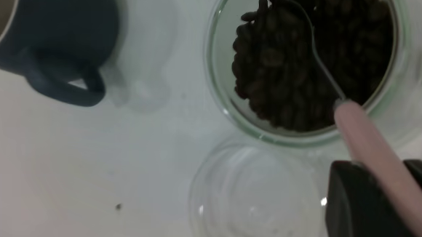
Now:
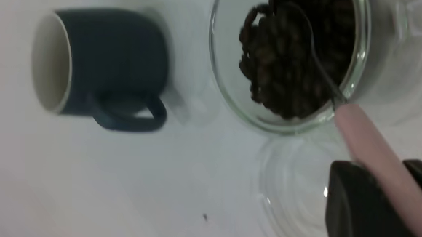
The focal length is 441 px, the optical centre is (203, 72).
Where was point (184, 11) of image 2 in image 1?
out of view
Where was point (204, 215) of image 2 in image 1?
[118, 206]
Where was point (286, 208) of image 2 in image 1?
[217, 216]
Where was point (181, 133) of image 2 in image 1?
[112, 115]
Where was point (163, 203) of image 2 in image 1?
[69, 186]
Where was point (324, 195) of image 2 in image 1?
[264, 210]
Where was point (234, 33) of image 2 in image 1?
[236, 28]
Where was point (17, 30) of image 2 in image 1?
out of view
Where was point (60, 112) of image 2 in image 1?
out of view
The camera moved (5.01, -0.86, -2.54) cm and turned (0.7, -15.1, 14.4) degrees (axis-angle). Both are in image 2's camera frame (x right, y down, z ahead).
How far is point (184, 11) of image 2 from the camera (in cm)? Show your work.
Same point in image 1: out of view, so can't triangulate
Depth ≈ 36.7 cm
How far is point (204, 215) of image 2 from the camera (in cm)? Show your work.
Same point in image 1: (118, 206)
Lens distortion: small
With the camera's turn undone = (118, 206) rotated by (-0.7, 15.1, -14.4) degrees = (271, 213)
Parallax in x = 271 - 204 = 67 px
Pixels from centre = 271 - 203 = 68 px
Depth = (focal length × move right - pixels from centre × move ahead) / parallax = (441 × 5.01 - 68 × (-2.54)) / 67 = (2209.41 - (-172.72)) / 67 = 2382.13 / 67 = 35.6 cm
